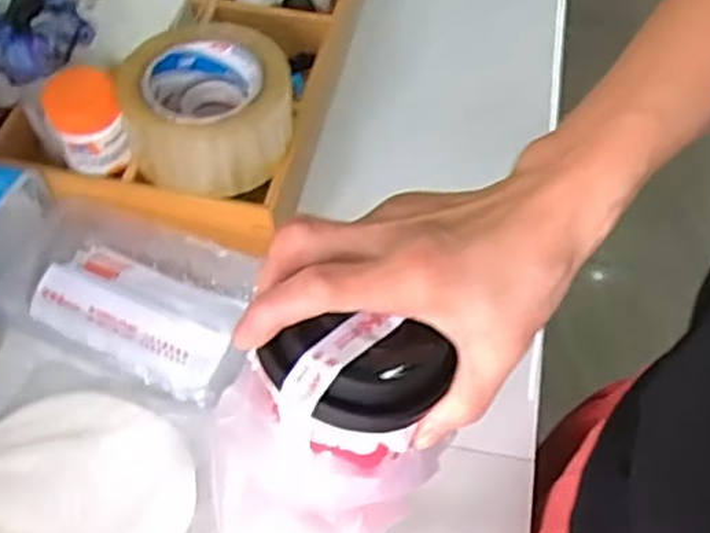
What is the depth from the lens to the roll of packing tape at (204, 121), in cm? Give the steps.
Edge pixels: (121, 110), (294, 110)
True size parallel to the image plane ≈ 12.5 cm
Apparent size = 294 − 121 = 173 px
Focal length ≈ 770 px
Distance = focal length × true size ÷ apparent size = 770 × 12.5 ÷ 173 = 55.6 cm
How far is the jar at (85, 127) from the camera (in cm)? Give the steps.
Edge pixels: (70, 66), (101, 177)
True size parallel to the image plane ≈ 8.1 cm
Apparent size = √((101 − 70)² + (177 − 66)²) = 115 px
Distance = focal length × true size ÷ apparent size = 770 × 8.1 ÷ 115 = 54.2 cm
